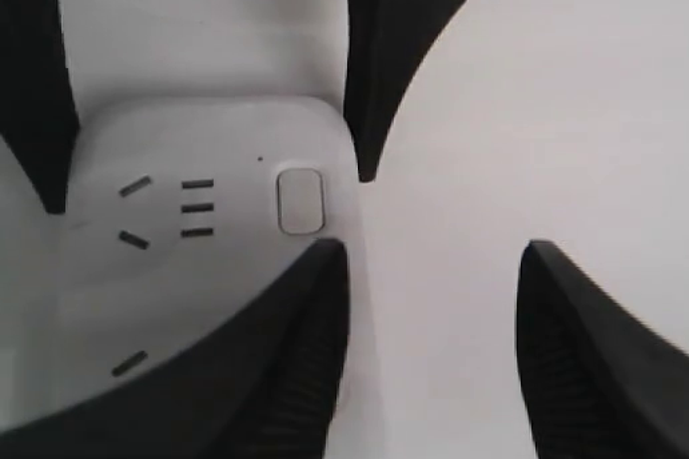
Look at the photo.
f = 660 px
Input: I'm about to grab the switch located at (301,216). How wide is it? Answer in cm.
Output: 1.1 cm
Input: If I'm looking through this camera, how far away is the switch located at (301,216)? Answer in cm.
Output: 17.1 cm
